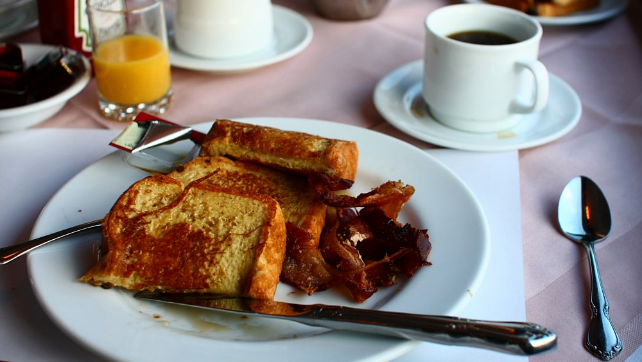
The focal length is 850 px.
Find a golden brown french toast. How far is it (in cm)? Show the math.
Position in the image: (191, 241)
Edges: (104, 239), (284, 243)
Apparent size = √((284 − 104)² + (243 − 239)²) = 180 px
Physical size ≈ 9.6 cm
Depth = focal length × physical size ÷ apparent size = 850 × 9.6 ÷ 180 = 45.3 cm
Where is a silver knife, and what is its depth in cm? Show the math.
Position in the image: (381, 323)
Edges: (134, 294), (555, 343)
Apparent size = √((555 − 134)² + (343 − 294)²) = 424 px
Physical size ≈ 20.0 cm
Depth = focal length × physical size ÷ apparent size = 850 × 20.0 ÷ 424 = 40.1 cm
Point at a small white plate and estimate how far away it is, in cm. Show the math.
Position in the image: (431, 131)
Edges: (375, 104), (574, 125)
Apparent size = √((574 − 375)² + (125 − 104)²) = 200 px
Physical size ≈ 14.7 cm
Depth = focal length × physical size ÷ apparent size = 850 × 14.7 ÷ 200 = 62.5 cm
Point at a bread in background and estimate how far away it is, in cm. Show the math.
Position in the image: (282, 149)
Edges: (205, 136), (357, 162)
Apparent size = √((357 − 205)² + (162 − 136)²) = 154 px
Physical size ≈ 9.4 cm
Depth = focal length × physical size ÷ apparent size = 850 × 9.4 ÷ 154 = 51.9 cm
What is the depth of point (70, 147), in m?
0.59
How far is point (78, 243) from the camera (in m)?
0.47
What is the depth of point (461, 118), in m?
0.60
